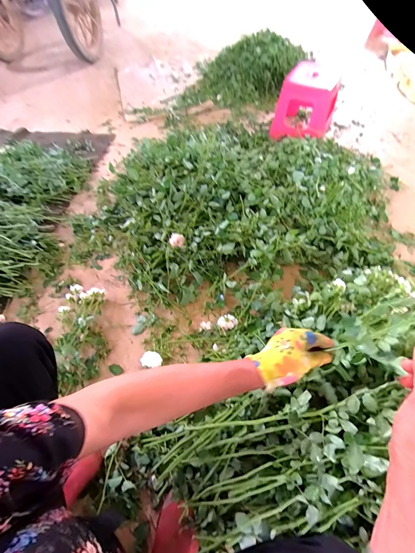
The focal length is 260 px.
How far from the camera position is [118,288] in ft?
2.84

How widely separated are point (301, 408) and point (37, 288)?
853 millimetres

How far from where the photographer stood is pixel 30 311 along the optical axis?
80.4 centimetres

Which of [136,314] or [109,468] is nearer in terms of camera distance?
[109,468]

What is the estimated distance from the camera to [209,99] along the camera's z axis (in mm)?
1602

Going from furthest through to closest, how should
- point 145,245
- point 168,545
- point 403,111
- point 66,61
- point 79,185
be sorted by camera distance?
point 66,61, point 403,111, point 79,185, point 145,245, point 168,545

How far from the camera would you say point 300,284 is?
86.0cm

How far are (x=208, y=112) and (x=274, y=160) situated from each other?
2.505 ft

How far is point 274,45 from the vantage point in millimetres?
1527

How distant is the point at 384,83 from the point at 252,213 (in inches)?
66.49

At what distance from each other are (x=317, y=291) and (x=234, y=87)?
151.3 cm

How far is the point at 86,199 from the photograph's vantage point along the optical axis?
1.10 metres

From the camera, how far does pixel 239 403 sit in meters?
0.57

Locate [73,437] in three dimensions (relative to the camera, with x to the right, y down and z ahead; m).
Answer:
(-0.128, 0.153, 0.250)

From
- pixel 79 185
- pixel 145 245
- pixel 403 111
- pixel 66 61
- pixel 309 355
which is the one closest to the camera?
pixel 309 355

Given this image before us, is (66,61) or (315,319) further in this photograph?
(66,61)

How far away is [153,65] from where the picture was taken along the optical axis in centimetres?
193.2

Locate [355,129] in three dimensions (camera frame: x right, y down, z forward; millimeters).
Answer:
(796, -792, 1409)

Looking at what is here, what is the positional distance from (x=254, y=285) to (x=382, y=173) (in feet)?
2.72

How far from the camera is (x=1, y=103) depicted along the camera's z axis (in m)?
1.45

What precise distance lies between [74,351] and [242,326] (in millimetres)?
473

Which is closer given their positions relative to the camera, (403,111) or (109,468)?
(109,468)

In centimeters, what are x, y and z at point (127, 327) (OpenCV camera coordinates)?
(-24.1, 15.3, 79.2)
